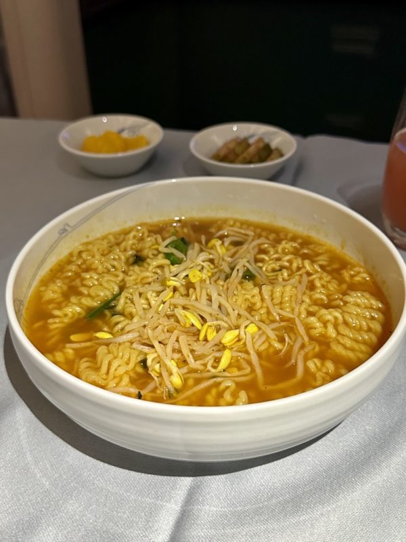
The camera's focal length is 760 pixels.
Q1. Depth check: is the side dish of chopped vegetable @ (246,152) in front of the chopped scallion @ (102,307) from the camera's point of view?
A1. no

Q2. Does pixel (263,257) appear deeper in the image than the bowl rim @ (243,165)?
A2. no

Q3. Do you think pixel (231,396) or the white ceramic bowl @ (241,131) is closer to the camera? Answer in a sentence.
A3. Of pixel (231,396) and the white ceramic bowl @ (241,131), the shallower in depth is pixel (231,396).

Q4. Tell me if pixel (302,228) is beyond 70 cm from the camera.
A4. no

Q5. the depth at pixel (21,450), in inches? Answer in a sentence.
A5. Pixel (21,450) lies at roughly 14.8 in from the camera.

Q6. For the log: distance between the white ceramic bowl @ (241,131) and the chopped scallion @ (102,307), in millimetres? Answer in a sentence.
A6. The 3D distance between the white ceramic bowl @ (241,131) and the chopped scallion @ (102,307) comes to 233 mm.

